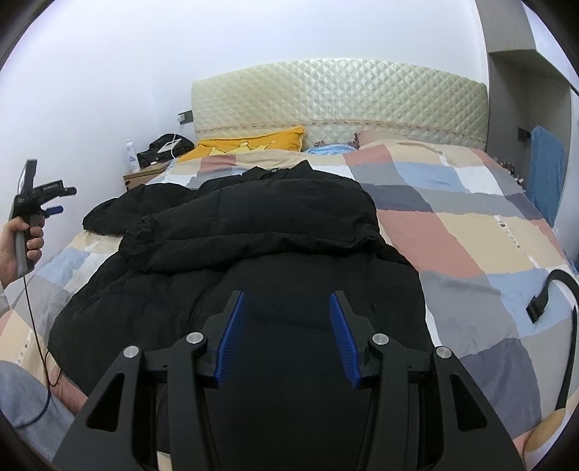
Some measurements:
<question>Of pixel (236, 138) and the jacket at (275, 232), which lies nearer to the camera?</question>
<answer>The jacket at (275, 232).</answer>
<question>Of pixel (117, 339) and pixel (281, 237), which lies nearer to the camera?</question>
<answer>Pixel (117, 339).</answer>
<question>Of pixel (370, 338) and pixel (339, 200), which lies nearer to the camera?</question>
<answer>Pixel (370, 338).</answer>
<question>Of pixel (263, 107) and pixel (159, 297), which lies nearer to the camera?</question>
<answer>Pixel (159, 297).</answer>
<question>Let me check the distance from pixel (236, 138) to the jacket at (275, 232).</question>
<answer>928 mm.</answer>
